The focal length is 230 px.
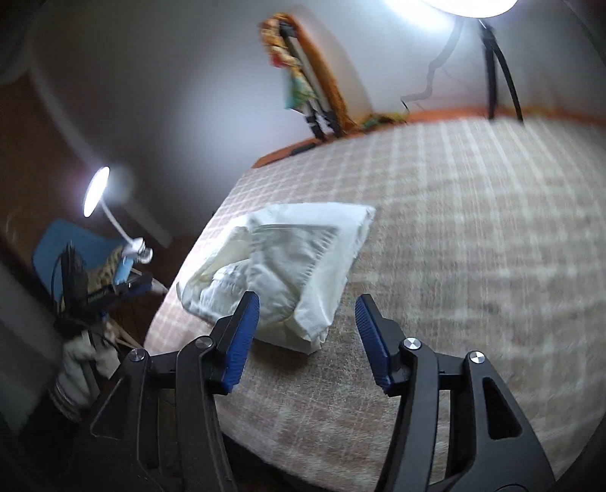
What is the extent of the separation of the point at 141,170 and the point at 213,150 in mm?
613

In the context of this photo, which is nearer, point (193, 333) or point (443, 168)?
point (443, 168)

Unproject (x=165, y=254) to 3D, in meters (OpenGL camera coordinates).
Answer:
(-0.932, -0.109, -1.364)

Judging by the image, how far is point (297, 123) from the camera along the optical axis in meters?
0.583

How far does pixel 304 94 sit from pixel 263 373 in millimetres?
515

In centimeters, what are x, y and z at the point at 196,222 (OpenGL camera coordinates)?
(-64.3, 9.7, -128.4)

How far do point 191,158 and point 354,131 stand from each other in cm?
67.7

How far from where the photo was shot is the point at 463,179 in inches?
10.24

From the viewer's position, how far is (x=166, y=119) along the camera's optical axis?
675 millimetres

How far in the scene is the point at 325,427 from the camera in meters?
0.164

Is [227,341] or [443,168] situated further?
[443,168]

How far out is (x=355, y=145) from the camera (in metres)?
0.419

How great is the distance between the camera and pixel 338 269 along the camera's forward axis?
0.258 m

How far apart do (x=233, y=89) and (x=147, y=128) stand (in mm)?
504

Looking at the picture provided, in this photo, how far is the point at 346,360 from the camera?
0.655 feet

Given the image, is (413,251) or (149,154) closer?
(413,251)

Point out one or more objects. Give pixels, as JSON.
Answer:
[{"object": "blue chair", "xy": [78, 245]}, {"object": "clamp lamp", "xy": [96, 189]}]

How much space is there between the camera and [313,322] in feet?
0.686
